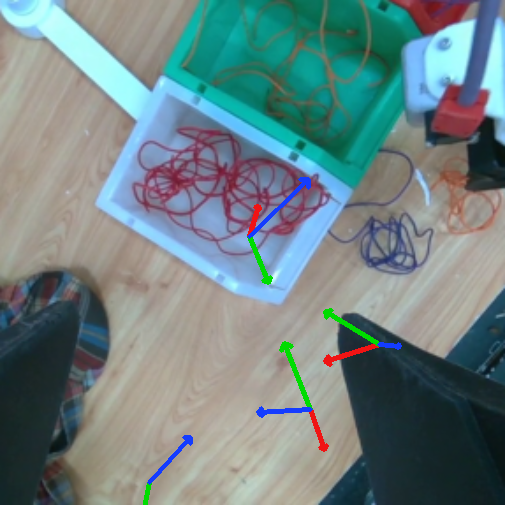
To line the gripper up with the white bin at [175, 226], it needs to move 3 cm left.
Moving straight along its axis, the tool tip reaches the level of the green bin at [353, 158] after 22 cm.
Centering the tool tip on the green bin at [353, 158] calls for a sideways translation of 12 cm right.
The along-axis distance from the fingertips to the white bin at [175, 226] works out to 21 cm.
